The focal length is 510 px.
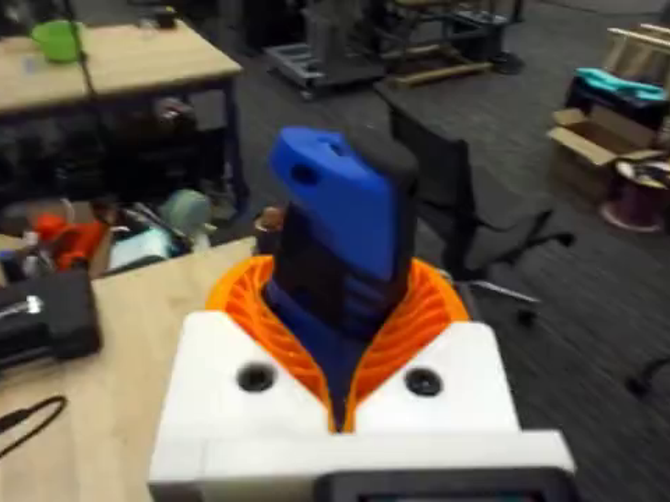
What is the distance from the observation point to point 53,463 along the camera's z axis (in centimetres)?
67.9

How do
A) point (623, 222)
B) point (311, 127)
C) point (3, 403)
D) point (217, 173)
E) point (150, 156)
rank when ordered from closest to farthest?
1. point (3, 403)
2. point (150, 156)
3. point (217, 173)
4. point (623, 222)
5. point (311, 127)

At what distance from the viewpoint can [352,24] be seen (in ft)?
16.74

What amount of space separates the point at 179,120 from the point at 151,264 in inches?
77.72

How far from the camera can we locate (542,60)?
591.0cm

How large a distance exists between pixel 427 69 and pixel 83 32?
139.15 inches

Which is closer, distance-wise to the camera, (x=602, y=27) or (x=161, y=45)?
(x=161, y=45)

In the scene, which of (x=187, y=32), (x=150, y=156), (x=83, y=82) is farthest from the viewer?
(x=187, y=32)

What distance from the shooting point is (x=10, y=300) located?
82.6cm

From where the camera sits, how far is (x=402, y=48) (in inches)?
208.49

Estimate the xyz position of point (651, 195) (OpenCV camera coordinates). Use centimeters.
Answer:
(190.3, -33.3, 310.9)

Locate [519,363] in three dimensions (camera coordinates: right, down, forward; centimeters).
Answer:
(81.4, 49.6, 227.4)

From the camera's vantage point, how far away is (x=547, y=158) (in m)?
3.96

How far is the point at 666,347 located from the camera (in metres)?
2.40

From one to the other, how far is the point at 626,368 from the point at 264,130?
2891 millimetres

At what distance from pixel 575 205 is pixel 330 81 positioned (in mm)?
2446

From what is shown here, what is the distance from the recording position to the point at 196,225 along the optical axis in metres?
1.31

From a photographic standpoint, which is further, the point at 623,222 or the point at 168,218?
the point at 623,222

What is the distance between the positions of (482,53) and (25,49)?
4.50 metres

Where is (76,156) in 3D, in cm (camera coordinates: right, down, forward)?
(-141.8, -51.7, 274.9)

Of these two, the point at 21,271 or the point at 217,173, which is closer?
the point at 21,271

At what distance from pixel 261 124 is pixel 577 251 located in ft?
8.09

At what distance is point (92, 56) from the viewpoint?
248.2 cm
